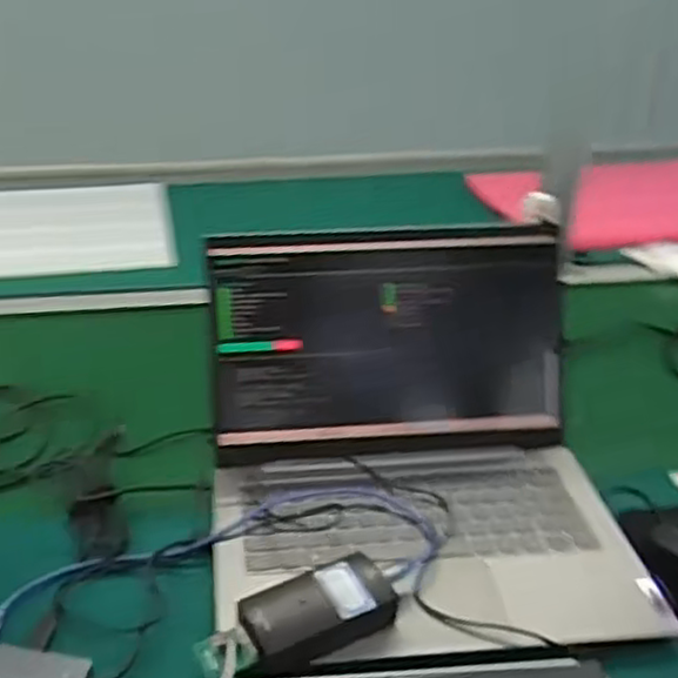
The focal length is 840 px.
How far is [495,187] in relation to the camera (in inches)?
54.82

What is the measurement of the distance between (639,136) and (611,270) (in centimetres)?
20.5

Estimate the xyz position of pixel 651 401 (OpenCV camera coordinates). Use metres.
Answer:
(0.400, 0.080, 1.104)

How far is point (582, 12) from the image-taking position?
1.053 m

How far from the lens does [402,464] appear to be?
782 millimetres

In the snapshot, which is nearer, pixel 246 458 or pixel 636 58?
pixel 246 458

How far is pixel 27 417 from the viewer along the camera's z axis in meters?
0.837

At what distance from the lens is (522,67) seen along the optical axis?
119.3 centimetres

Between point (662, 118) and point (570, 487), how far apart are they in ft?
1.602

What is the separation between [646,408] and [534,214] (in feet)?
1.455

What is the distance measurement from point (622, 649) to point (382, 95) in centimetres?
115.5

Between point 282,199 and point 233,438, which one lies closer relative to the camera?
point 233,438

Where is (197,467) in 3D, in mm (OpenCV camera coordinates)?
(-126, 114, 736)

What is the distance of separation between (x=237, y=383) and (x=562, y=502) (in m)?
0.303

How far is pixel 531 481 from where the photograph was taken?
76.4 centimetres

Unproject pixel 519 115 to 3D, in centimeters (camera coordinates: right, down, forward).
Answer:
(26.3, -32.7, 123.4)

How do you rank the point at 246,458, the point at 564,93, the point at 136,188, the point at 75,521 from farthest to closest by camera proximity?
1. the point at 136,188
2. the point at 564,93
3. the point at 246,458
4. the point at 75,521

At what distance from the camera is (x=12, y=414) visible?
832 millimetres

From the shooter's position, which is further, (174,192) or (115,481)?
(174,192)

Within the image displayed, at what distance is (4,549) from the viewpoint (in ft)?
2.114

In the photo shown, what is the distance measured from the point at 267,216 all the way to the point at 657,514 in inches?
37.73

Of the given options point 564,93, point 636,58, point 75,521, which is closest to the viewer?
point 75,521

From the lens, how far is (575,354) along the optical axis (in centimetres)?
119.5
